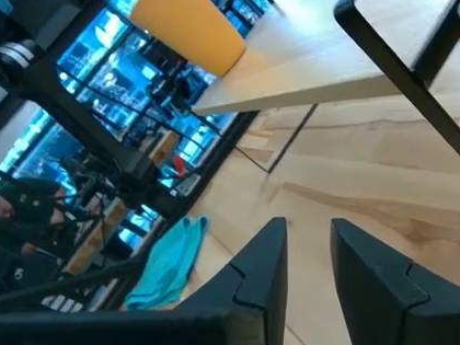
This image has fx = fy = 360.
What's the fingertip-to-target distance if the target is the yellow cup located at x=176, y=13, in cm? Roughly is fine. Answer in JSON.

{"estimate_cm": 36}

